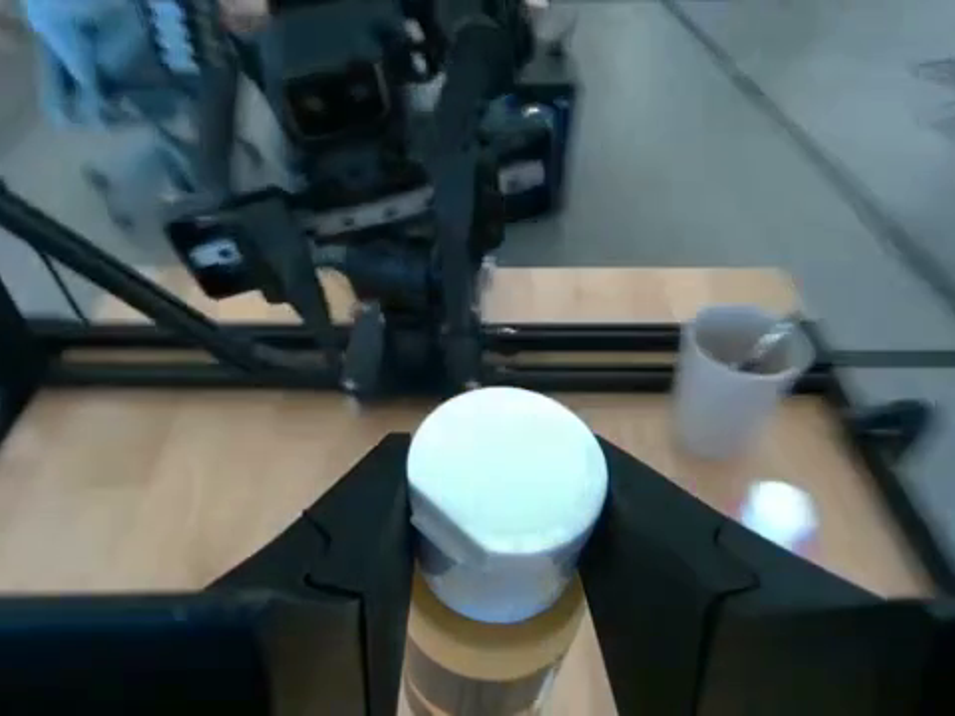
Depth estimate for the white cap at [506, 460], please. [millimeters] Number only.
90
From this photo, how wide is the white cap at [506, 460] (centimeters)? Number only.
2.7
